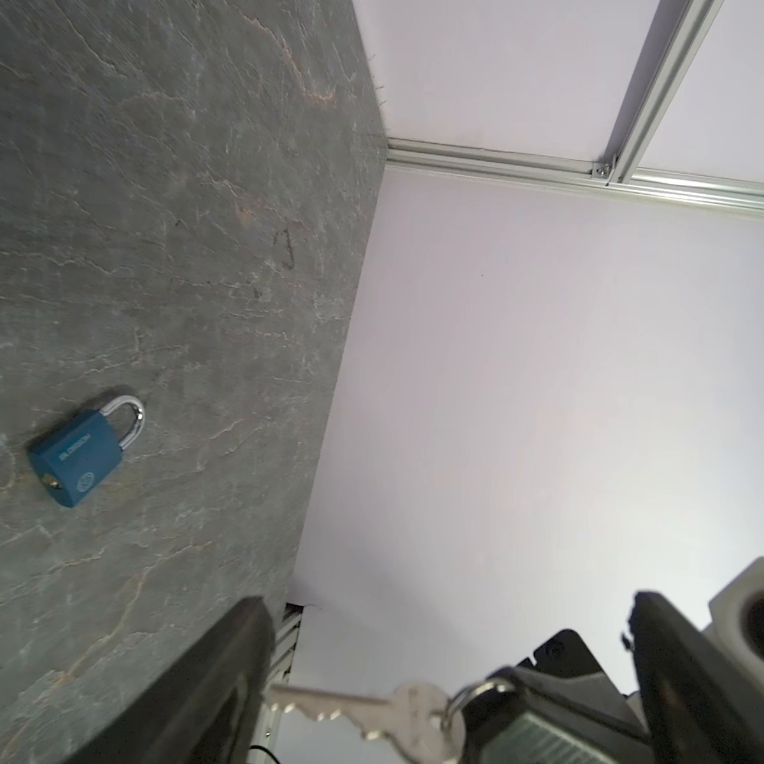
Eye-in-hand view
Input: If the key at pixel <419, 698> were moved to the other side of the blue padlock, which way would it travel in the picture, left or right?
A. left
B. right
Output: A.
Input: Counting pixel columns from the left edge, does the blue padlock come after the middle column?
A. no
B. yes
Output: A.
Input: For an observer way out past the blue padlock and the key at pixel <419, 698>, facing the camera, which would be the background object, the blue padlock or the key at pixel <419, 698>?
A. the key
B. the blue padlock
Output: A.
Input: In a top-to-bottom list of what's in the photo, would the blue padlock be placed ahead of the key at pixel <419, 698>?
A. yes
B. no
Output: A.
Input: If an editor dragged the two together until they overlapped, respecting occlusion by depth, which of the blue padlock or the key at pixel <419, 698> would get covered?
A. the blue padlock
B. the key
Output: A.
